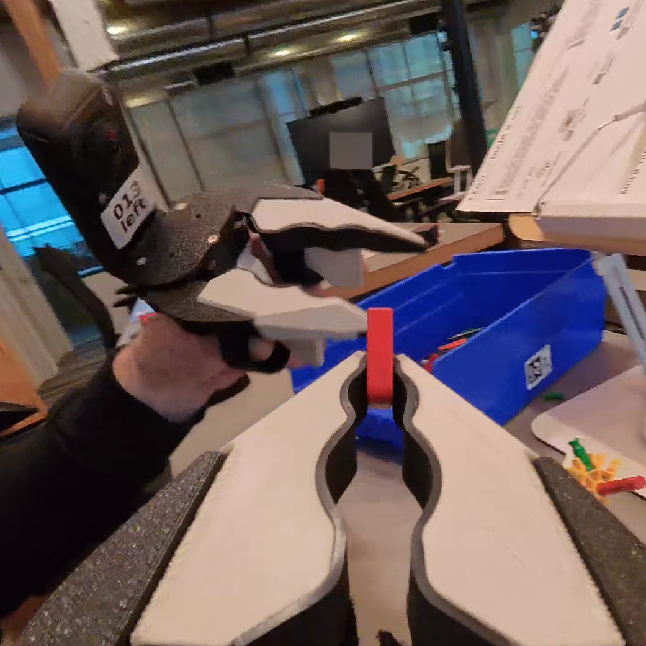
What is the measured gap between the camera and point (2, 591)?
39.8 cm

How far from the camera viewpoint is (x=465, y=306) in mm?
662

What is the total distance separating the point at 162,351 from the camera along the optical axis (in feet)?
1.137

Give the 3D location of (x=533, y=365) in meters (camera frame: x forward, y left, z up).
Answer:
(0.440, -0.198, -0.043)

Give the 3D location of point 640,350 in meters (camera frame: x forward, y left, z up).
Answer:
(0.382, -0.264, -0.025)

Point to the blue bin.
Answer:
[491,324]

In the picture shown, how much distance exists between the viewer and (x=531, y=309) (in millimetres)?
419

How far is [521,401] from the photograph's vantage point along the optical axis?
1.433ft

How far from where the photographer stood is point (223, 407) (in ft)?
2.288

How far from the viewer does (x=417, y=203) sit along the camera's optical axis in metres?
4.130

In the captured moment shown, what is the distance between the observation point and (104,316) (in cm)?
262.2
